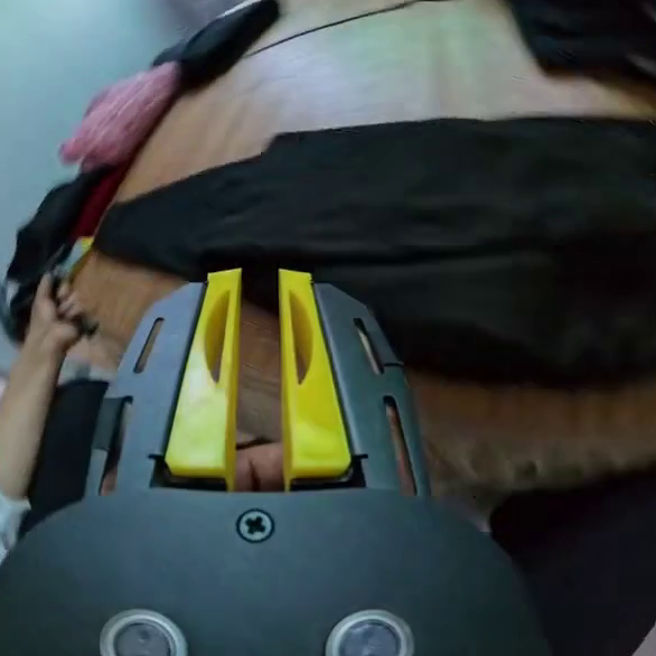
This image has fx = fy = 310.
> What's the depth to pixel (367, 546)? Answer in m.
It's roughly 0.048 metres from the lens.
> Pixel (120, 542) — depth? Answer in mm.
I'd estimate 40 millimetres.
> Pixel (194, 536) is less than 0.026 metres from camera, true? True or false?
False
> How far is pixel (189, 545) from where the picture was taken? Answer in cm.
4.3 centimetres, roughly.
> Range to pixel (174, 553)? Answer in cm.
Approximately 4.1 centimetres.
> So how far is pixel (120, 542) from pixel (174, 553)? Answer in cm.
Estimated: 1.0 centimetres.
